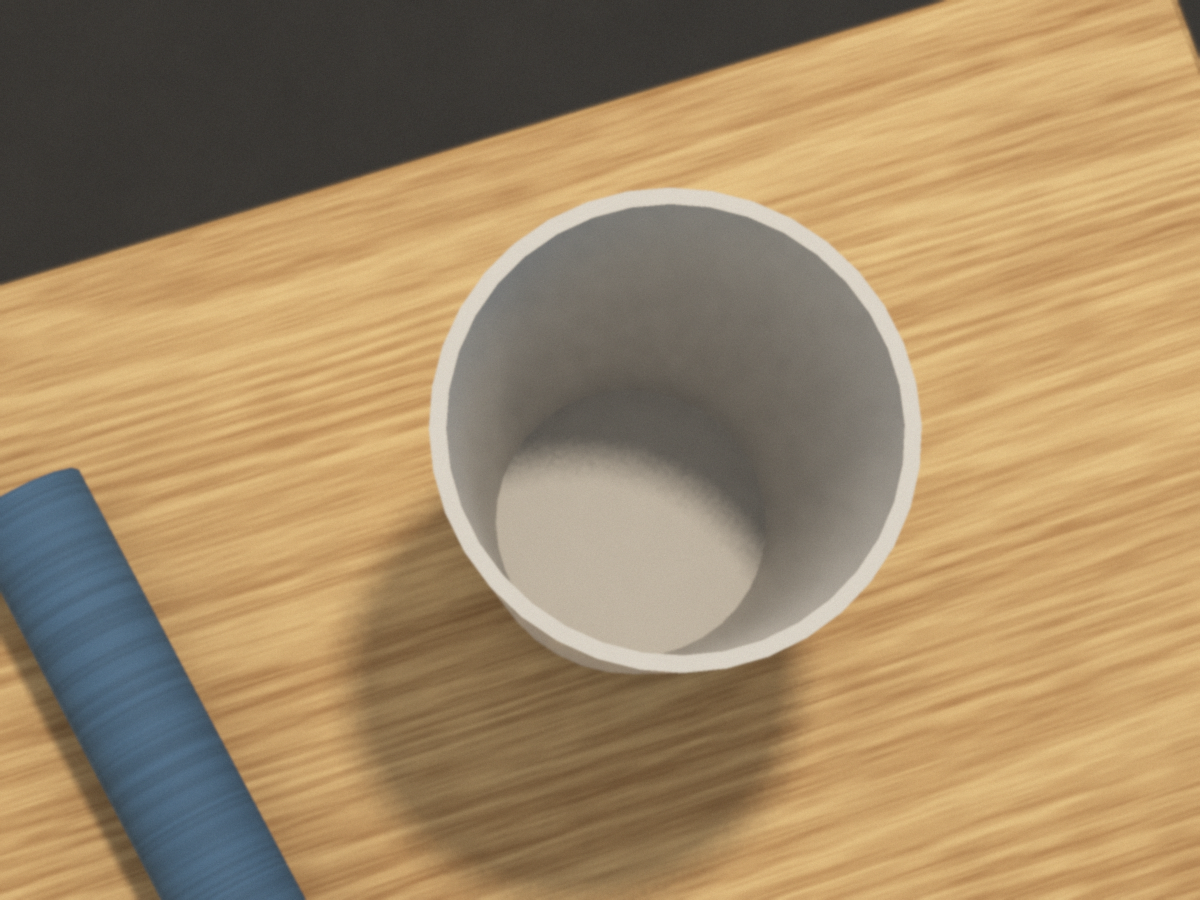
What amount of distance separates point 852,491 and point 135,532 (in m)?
0.15

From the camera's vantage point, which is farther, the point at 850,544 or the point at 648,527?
the point at 648,527

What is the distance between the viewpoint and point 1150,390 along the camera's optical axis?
0.74 meters

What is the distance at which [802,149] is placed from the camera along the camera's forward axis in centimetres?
74.5

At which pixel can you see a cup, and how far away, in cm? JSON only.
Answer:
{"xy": [674, 432], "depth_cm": 72.7}

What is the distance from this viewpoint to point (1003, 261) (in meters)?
0.74

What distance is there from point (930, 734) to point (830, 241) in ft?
0.35

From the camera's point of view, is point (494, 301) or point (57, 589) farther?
point (57, 589)

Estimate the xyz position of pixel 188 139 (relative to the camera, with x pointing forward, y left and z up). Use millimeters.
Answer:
(1687, 197, 149)

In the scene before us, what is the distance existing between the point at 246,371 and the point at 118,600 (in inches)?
2.41

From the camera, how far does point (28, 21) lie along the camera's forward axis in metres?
1.69

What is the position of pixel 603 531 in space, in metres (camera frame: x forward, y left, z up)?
(0.721, -0.001, -0.017)

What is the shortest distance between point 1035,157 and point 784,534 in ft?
0.34

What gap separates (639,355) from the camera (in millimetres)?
708

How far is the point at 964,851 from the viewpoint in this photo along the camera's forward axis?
718 mm

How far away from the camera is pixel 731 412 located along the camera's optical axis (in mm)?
718

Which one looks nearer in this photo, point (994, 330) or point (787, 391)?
point (787, 391)

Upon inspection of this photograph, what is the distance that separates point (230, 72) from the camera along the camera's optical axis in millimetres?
1695
